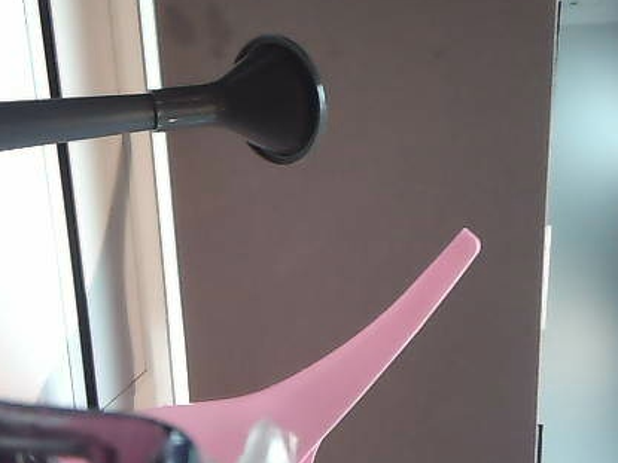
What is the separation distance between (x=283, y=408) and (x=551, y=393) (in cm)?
400.1

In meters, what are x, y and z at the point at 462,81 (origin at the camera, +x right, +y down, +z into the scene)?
(0.115, -0.113, 0.516)

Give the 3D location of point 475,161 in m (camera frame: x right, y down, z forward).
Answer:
(0.128, -0.054, 0.527)

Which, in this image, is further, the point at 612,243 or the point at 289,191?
the point at 612,243

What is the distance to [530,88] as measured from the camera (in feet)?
1.647

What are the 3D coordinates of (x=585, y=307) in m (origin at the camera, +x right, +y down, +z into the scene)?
(1.590, 0.436, 3.984)

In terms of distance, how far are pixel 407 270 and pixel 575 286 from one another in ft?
12.263

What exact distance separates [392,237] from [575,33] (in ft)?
12.522

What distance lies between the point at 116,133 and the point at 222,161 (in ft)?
1.118

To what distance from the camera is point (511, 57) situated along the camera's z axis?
500 millimetres

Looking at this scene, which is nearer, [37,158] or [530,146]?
[37,158]

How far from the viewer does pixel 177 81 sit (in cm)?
59.0

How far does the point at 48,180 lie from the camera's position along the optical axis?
47.9 cm

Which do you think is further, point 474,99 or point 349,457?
point 349,457

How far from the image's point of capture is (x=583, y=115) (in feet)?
12.899

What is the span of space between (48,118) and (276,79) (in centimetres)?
8.8

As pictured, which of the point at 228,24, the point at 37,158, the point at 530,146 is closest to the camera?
the point at 37,158

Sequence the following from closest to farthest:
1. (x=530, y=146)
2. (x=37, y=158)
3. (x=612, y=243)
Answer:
(x=37, y=158) → (x=530, y=146) → (x=612, y=243)

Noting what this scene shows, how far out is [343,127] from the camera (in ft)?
1.814

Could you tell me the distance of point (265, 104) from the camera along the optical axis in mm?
269

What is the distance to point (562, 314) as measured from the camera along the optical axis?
4018mm

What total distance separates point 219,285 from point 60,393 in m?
0.177

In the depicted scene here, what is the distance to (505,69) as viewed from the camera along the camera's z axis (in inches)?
19.84
